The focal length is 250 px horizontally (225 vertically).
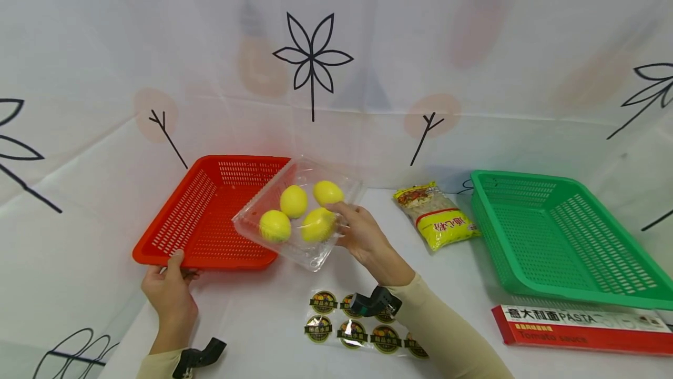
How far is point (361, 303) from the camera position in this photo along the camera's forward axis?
1.129 feet

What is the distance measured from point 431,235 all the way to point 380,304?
0.944ft

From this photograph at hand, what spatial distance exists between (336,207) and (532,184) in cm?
54.5

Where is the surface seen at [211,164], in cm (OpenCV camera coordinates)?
(-31.8, -7.5, 67.4)

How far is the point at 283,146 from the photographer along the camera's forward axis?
2.072 ft

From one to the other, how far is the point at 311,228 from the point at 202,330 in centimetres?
28.6

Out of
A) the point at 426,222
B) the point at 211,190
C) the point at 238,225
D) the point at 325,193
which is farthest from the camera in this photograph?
the point at 211,190

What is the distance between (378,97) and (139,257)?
0.558 m

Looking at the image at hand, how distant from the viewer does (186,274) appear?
469mm

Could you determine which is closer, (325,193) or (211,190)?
(325,193)

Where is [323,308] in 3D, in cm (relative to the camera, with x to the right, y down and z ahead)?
(-0.7, 25.5, 47.8)

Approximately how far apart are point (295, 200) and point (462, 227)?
40.0 cm

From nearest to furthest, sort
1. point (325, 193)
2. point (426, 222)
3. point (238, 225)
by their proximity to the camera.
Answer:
point (238, 225) < point (325, 193) < point (426, 222)

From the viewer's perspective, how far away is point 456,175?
2.207ft

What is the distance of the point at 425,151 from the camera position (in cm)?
61.0

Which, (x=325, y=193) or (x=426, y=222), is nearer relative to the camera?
(x=325, y=193)

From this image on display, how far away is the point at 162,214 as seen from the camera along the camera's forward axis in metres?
0.523

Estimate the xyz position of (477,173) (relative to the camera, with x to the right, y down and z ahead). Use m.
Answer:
(0.378, -0.045, 0.621)

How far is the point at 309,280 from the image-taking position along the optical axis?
523mm

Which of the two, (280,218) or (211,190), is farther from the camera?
(211,190)

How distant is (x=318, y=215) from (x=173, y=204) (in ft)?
1.133

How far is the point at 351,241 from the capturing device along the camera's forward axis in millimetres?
431

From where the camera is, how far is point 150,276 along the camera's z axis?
41.7cm
